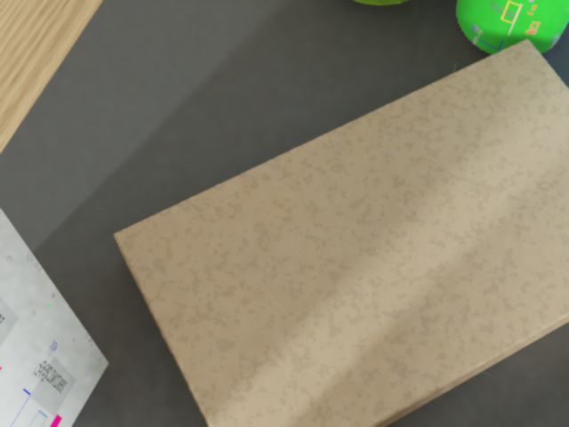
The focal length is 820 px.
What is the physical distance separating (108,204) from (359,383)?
0.14 metres

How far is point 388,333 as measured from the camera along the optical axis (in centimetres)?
31.6

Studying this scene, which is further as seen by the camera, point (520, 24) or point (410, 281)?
point (520, 24)

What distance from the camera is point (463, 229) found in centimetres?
33.4

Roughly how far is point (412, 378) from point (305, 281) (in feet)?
0.18

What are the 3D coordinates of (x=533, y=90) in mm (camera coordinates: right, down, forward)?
(110, -54, 363)

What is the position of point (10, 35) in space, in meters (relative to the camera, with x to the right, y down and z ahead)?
(-0.409, -0.266, 1.227)

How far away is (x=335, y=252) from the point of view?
32.9 centimetres

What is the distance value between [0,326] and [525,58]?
256mm

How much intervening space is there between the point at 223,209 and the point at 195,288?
36 millimetres

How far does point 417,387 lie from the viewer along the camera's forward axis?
1.008 feet

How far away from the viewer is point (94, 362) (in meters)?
0.32

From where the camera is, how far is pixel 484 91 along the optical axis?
0.36 m

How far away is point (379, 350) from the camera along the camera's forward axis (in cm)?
31.3

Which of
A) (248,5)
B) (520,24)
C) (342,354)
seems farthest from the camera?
(248,5)

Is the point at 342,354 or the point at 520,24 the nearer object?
the point at 342,354

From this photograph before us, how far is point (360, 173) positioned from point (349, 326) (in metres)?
0.07

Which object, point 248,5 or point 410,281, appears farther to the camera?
point 248,5

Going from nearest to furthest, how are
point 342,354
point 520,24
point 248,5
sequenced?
point 342,354, point 520,24, point 248,5

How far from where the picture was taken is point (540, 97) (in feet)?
1.19

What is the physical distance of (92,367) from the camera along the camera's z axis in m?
0.32

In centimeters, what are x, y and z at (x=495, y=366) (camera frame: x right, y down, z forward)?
(8.7, 6.3, 33.9)

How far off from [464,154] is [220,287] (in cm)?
11.8
